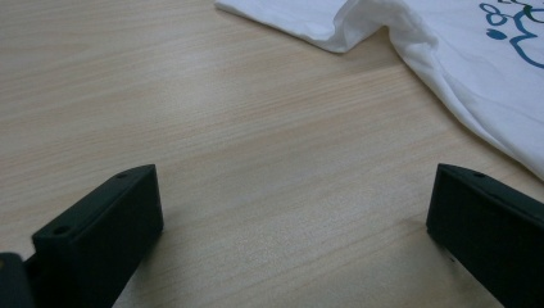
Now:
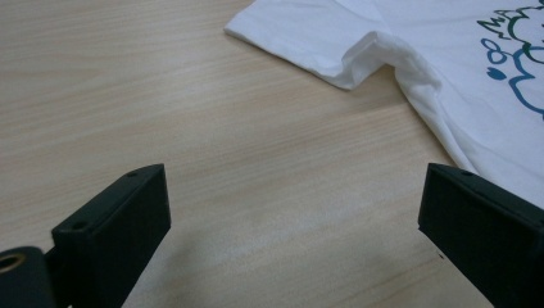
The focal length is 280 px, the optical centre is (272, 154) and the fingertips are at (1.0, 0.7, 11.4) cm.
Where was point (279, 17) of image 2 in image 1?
out of view
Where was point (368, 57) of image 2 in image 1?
[360, 16]
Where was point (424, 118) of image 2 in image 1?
[420, 76]
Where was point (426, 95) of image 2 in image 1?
[422, 52]
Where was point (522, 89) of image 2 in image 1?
[524, 47]
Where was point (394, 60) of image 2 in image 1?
[387, 19]
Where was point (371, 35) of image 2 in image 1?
out of view
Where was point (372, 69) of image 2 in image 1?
[366, 33]
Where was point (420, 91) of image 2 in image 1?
[415, 49]
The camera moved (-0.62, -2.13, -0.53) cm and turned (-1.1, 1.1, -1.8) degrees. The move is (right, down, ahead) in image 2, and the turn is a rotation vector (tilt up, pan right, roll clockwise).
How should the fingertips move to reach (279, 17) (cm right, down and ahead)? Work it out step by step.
Same point in image 1: out of view, so can't triangulate
Depth ≈ 20.7 cm
Right of the camera = (x - centre x) * depth / focal length = (279 - 272) * 20.7 / 280 = 0.5 cm
Down from the camera = (y - centre y) * depth / focal length = (17 - 154) * 20.7 / 280 = -10.1 cm
From the fingertips = (right, down, depth) - fingertips = (0.5, -10.1, 20.7) - (1.0, 0.7, 11.4) = (-0.5, -10.8, 9.3) cm
Between the fingers? no
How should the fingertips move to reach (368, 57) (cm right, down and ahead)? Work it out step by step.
Same point in image 1: (360, 16)
Lens distortion: small
Without the rotation = (360, 16) rotated by (1.1, -1.1, 1.8) degrees = (359, 13)
Disparity in y = 13 - 57 = -44 px
Pixels from centre = 13 - 154 = -141 px
Depth = (focal length * move down - pixels from centre * move ahead) / disparity = (280 * (-2.13) - (-141) * (-0.53)) / (-44) = (-596.4 - 74.73) / (-44) = -671.13 / (-44) = 15.3 cm
Right of the camera = (x - centre x) * depth / focal length = (368 - 272) * 15.3 / 280 = 5.2 cm
Down from the camera = (y - centre y) * depth / focal length = (57 - 154) * 15.3 / 280 = -5.3 cm
From the fingertips = (right, down, depth) - fingertips = (5.2, -5.3, 15.3) - (1.0, 0.7, 11.4) = (4.2, -6.0, 3.9) cm
Between the fingers? no
